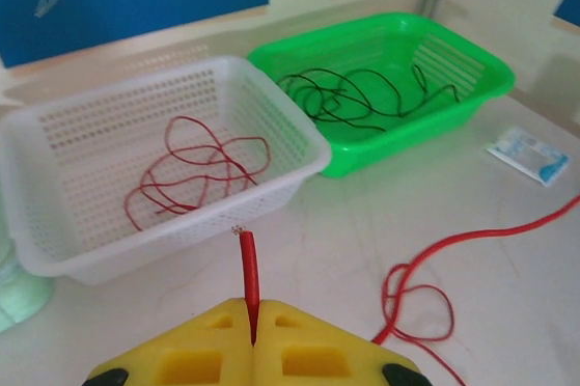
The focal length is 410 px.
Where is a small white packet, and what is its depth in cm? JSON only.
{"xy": [536, 159], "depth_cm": 61.8}
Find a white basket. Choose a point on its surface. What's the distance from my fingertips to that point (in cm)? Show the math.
Where the fingertips would meet: at (255, 323), depth ≈ 9.4 cm
White basket: at (74, 152), depth ≈ 56.9 cm
Ahead = object depth − fingertip depth = 56.9 − 9.4 = 47.5 cm
Right of the fingertips ≈ -24.6 cm
Down from the fingertips ≈ -6.2 cm
Total distance = √(ahead² + right² + down²) = √(47.5² + (-24.6)² + (-6.2)²) = 53.9 cm
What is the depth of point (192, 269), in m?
0.483
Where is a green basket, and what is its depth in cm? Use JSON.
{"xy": [436, 69], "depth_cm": 72.5}
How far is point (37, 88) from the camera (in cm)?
57.6
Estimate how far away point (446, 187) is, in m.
0.582
